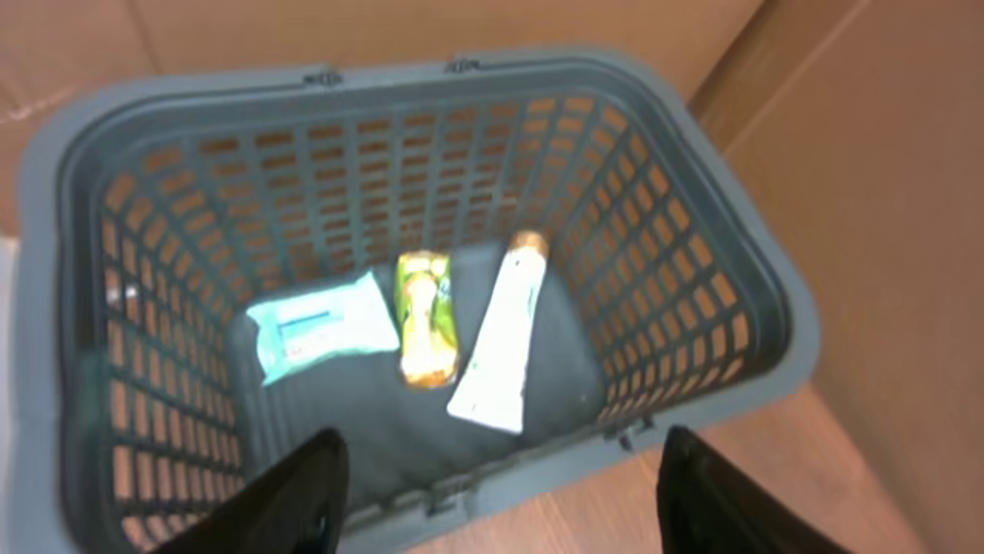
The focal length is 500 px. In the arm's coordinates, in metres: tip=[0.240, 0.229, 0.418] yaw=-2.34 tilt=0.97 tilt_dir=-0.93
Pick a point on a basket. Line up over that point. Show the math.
Basket: pixel (231, 186)
Going straight down, the gripper lands at: (415, 506)
Error right in the image: about -0.148 m
Error up in the image: about 0.222 m
Image right, in the arm's axes = (cos(yaw), sin(yaw)) = (cos(-2.34), sin(-2.34)) = (-0.696, -0.718)
Image up, in the arm's axes = (-sin(yaw), cos(yaw)) = (0.718, -0.696)
Move = error right * image right + error up * image up = -0.148 * (-0.696, -0.718) + 0.222 * (0.718, -0.696) = (0.262, -0.048) m
Goal = tip + move = (0.240, 0.229) + (0.262, -0.048) = (0.502, 0.181) m
Length of the move = sqrt(0.262^2 + (-0.048)^2) = 0.266 m
Already lined up (within 0.02 m)? 0.266 >= 0.02, so no
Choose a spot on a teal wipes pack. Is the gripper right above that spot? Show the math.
Teal wipes pack: pixel (326, 323)
Going straight down, the gripper lands at: (415, 506)
Error right in the image: about -0.078 m
Error up in the image: about 0.174 m
Image right, in the arm's axes = (cos(yaw), sin(yaw)) = (cos(-2.34), sin(-2.34)) = (-0.696, -0.718)
Image up, in the arm's axes = (-sin(yaw), cos(yaw)) = (0.718, -0.696)
Move = error right * image right + error up * image up = -0.078 * (-0.696, -0.718) + 0.174 * (0.718, -0.696) = (0.179, -0.065) m
Goal = tip + move = (0.240, 0.229) + (0.179, -0.065) = (0.419, 0.164) m
Length of the move = sqrt(0.179^2 + (-0.065)^2) = 0.190 m
Lined up (within 0.02 m)? 0.190 >= 0.02, so no
